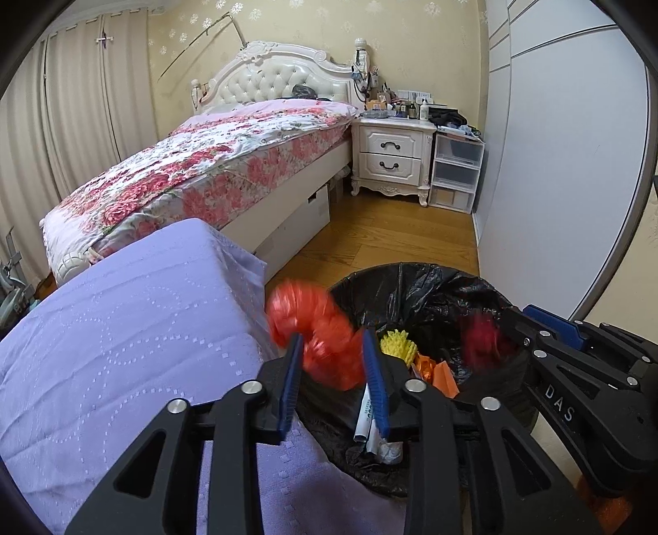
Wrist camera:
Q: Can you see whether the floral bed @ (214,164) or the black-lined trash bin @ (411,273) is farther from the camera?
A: The floral bed
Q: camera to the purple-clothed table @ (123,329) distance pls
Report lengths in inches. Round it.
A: Approx. 7in
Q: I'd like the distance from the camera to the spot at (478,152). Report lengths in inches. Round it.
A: Approx. 49in
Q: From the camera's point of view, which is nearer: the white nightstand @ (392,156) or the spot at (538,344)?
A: The spot at (538,344)
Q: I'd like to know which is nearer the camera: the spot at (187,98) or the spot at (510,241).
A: The spot at (510,241)
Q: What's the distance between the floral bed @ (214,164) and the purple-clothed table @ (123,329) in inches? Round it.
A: Approx. 24in
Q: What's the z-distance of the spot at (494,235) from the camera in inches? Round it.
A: Approx. 36in
